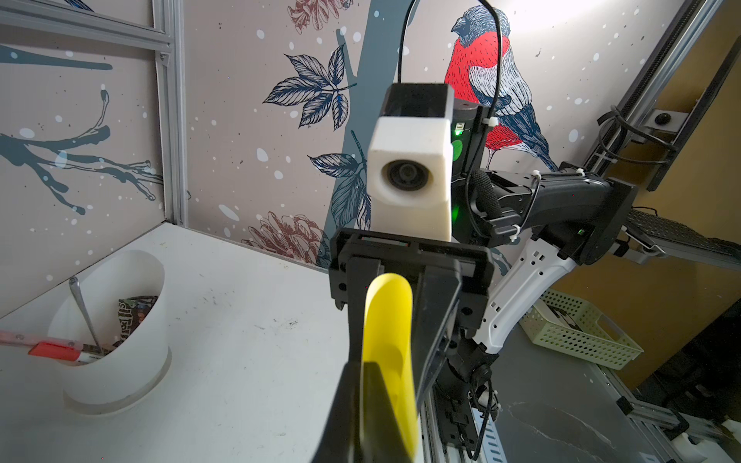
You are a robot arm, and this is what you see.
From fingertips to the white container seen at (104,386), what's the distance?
42.0 cm
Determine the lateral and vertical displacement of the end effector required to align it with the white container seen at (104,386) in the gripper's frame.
left by 32.5 cm, down by 22.5 cm
